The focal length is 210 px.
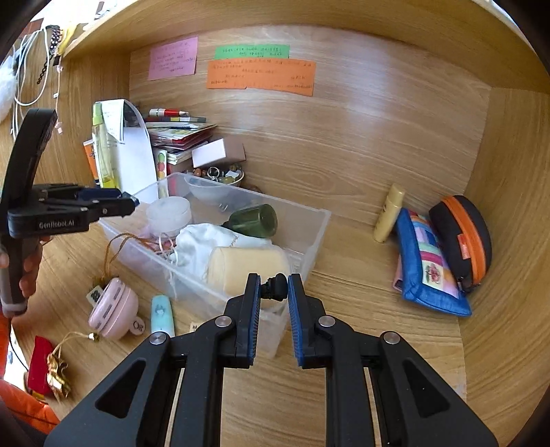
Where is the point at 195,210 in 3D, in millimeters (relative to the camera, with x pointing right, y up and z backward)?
(-134, 32, -357)

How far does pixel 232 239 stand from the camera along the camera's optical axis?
0.233m

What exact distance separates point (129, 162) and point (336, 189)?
407 millimetres

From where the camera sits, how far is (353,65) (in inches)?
9.55

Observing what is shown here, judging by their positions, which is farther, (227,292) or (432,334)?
(432,334)

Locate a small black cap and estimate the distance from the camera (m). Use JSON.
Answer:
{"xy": [274, 287], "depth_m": 0.122}

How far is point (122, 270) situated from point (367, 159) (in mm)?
415

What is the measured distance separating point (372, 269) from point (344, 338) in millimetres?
257

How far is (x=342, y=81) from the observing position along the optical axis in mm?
265

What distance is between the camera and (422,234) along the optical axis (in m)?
0.251

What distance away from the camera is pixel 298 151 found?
0.357 metres

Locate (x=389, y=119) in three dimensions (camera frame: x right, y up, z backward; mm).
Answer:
(190, 175, -271)

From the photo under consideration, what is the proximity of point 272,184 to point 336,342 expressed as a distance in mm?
365

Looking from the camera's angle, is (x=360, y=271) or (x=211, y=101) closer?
(x=360, y=271)

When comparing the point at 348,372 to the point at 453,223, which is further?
the point at 453,223

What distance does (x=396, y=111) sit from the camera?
25.9 centimetres

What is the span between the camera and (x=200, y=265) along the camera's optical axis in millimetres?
207

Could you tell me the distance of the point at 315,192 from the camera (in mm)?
386
